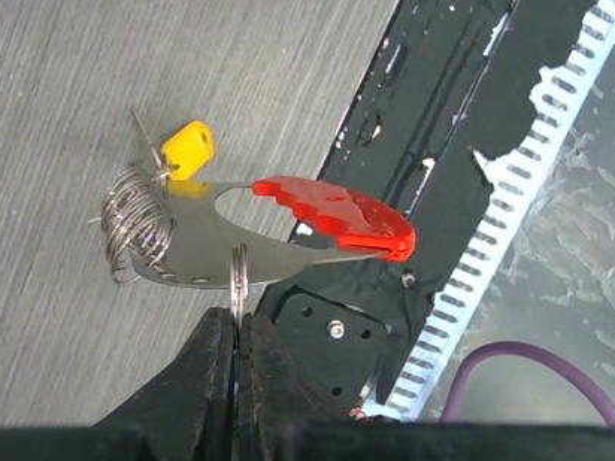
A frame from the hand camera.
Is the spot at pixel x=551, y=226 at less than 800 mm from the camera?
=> yes
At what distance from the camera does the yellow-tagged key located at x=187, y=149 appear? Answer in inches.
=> 13.2
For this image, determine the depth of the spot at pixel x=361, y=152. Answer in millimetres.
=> 377
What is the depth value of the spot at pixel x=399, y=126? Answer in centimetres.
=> 37.8
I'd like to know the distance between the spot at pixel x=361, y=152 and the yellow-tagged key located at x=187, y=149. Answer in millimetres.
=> 103
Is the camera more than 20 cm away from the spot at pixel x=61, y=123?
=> yes
